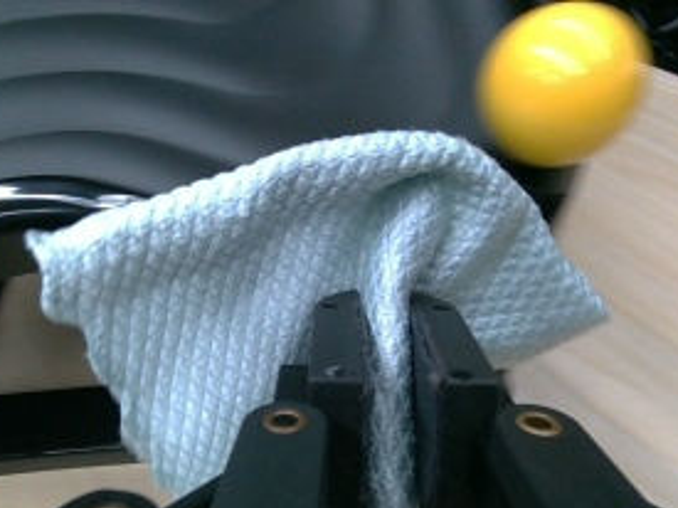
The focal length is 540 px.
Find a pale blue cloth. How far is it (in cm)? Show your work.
Location: (299, 297)
Opposite edges: (174, 494), (412, 131)
Span in the image = sqrt((412 - 174)^2 + (494 - 131)^2) = 434 px
Real span: about 8.0 cm
Depth = focal length * real span / span in the image = 540 * 8.0 / 434 = 10.0 cm
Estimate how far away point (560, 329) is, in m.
0.12
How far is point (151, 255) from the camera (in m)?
0.09
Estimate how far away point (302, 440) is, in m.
0.07
